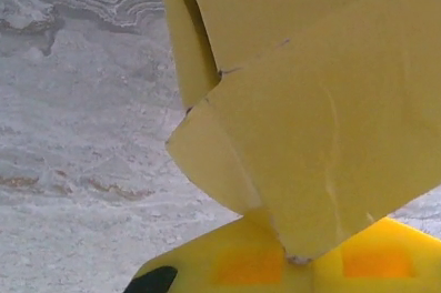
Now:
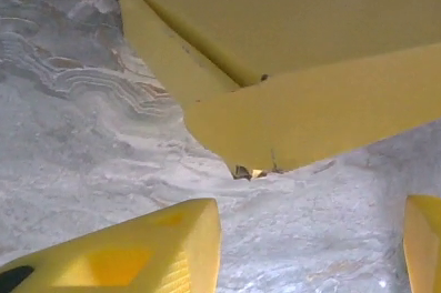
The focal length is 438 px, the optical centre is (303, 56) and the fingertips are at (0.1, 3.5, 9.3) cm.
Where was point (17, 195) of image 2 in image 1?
[131, 142]
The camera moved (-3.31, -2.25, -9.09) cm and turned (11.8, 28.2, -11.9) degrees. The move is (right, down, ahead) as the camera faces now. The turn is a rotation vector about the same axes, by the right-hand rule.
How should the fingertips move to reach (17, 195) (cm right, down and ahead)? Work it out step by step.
Same point in image 1: (131, 142)
Lens distortion: small
Corrected for the turn = (131, 142) rotated by (-11.8, -28.2, 11.9) degrees = (-282, 218)
Parallax in x = -282 − 17 = -299 px
Pixels from centre = -282 − 303 = -585 px
Depth = (focal length × move right − pixels from centre × move ahead) ÷ parallax = (438 × (-3.31) − (-585) × (-9.09)) ÷ (-299) = (-1449.78 − 5317.65) ÷ (-299) = -6767.43 ÷ (-299) = 22.6 cm
Right of the camera ≈ -15.0 cm
Down from the camera ≈ 7.3 cm
Offset = (right, down, depth) − fingertips = (-15.0, 7.3, 22.6) − (0.1, 3.5, 9.3) = (-15.1, 3.8, 13.3) cm
If I closed now, would that point be between the fingertips? no
